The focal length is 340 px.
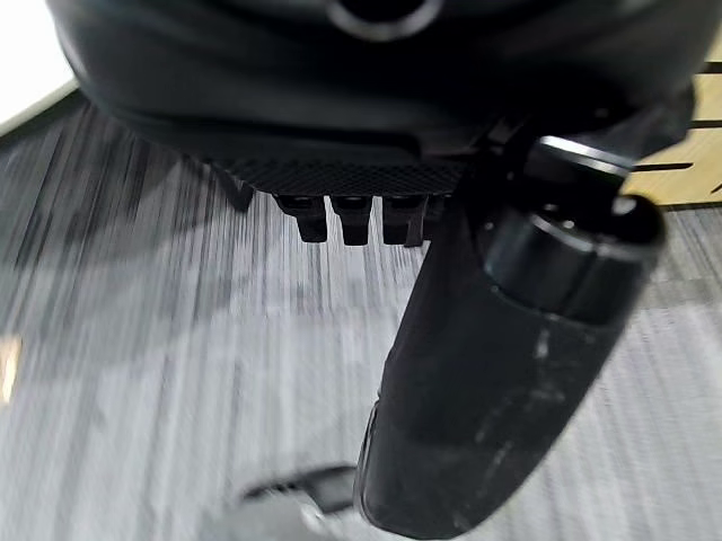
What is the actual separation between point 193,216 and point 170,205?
0.062 metres

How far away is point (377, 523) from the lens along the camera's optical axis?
8.7 centimetres

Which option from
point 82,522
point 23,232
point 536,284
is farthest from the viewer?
point 23,232

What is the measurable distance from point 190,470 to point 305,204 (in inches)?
23.18

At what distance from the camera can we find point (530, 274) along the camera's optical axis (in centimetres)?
4.7

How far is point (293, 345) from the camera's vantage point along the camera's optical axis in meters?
0.625

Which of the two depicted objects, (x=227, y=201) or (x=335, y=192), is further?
(x=227, y=201)

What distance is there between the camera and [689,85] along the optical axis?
0.159ft

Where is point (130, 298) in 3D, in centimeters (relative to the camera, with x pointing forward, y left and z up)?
(64.8, 47.4, -2.7)

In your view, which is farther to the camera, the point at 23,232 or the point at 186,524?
the point at 23,232

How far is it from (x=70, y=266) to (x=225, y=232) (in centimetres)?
29.5

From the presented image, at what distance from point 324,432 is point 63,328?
1.670 ft

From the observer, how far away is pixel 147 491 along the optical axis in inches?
20.33

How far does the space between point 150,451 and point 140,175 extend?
594 mm

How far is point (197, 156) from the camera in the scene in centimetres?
6.1

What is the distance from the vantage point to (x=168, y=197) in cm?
75.5

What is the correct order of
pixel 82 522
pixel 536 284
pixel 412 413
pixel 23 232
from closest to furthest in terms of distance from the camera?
pixel 536 284, pixel 412 413, pixel 82 522, pixel 23 232

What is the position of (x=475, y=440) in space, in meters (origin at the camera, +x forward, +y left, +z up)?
(0.063, -0.017, -0.029)

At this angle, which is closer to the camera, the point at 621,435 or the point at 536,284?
the point at 536,284

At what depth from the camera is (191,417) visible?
56.4cm

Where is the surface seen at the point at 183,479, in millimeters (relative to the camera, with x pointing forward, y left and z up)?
(526, 304, -302)

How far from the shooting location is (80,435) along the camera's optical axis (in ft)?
1.778

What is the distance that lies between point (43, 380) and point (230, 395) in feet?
1.045
